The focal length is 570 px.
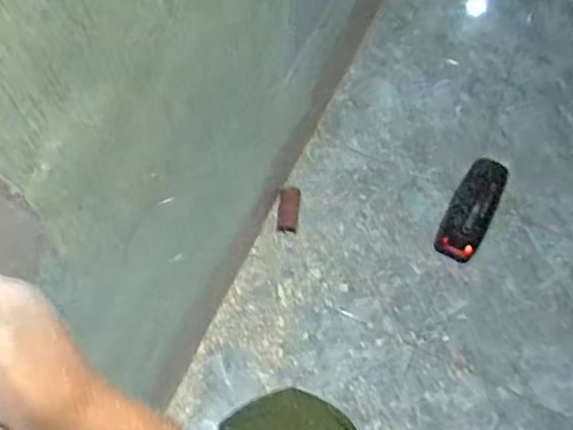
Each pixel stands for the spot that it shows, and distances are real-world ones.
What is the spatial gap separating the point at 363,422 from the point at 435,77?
93.8 cm

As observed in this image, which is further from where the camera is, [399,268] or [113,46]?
[399,268]

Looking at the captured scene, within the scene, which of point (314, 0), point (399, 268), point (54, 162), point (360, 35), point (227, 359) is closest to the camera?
point (54, 162)

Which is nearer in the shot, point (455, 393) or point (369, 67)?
point (455, 393)

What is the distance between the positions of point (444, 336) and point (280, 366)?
35.9cm

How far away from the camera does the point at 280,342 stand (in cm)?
117.4

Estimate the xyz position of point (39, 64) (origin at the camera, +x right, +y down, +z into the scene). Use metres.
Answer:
(-0.148, -0.090, 0.333)

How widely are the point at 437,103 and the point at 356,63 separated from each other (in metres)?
0.25

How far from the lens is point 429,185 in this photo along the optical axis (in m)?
1.38

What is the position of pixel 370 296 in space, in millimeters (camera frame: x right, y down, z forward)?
(184, 178, 1246)

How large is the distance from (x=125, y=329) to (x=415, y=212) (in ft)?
2.70

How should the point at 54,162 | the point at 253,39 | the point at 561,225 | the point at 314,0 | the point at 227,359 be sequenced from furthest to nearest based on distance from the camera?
1. the point at 561,225
2. the point at 227,359
3. the point at 314,0
4. the point at 253,39
5. the point at 54,162

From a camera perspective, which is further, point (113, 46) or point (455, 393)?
point (455, 393)

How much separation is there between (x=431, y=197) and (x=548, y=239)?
28.3 cm

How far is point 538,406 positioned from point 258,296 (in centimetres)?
61.7

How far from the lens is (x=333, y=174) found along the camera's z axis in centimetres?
136.9

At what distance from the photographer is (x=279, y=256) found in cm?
127.3

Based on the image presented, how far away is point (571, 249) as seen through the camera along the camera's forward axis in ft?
4.42

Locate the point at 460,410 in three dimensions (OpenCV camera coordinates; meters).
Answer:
(0.347, 0.389, 1.150)

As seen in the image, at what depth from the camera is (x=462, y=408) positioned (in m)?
1.15

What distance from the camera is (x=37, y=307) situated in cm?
29.8

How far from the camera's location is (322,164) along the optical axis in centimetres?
137.7

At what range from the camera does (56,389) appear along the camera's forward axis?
287mm
